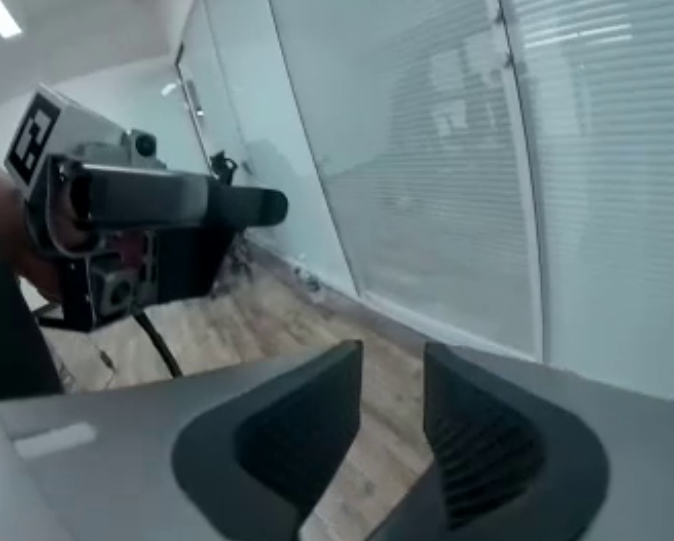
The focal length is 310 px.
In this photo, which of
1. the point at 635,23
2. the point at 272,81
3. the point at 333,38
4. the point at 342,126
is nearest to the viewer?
the point at 635,23

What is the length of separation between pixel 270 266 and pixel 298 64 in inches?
72.03

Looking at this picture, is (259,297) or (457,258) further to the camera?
(259,297)

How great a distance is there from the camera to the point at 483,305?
1.10 metres

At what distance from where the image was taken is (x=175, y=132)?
3.31 m

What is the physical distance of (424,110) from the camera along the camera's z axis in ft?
2.78

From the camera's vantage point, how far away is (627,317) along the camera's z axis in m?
0.65

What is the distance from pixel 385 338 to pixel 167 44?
3798mm

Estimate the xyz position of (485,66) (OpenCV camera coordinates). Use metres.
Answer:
(0.368, -0.509, 0.610)

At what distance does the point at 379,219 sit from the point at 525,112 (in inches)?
32.07

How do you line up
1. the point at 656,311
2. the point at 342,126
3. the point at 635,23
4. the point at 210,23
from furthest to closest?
the point at 210,23 → the point at 342,126 → the point at 656,311 → the point at 635,23

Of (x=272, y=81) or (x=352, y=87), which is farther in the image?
(x=272, y=81)

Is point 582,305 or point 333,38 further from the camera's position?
point 333,38

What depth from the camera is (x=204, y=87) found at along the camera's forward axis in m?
2.55

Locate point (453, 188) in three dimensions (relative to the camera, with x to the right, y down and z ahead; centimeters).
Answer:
(37.5, -26.0, 93.3)

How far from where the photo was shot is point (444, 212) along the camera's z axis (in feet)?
3.34

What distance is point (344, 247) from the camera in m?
1.76

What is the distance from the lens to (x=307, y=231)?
2.06 m

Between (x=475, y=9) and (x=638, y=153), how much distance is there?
53.5 centimetres

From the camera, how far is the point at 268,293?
2.39m

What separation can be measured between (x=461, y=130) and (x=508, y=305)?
0.63 metres

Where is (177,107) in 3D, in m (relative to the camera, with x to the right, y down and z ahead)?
(-1.941, -1.766, 3.210)

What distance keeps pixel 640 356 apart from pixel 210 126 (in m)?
3.55
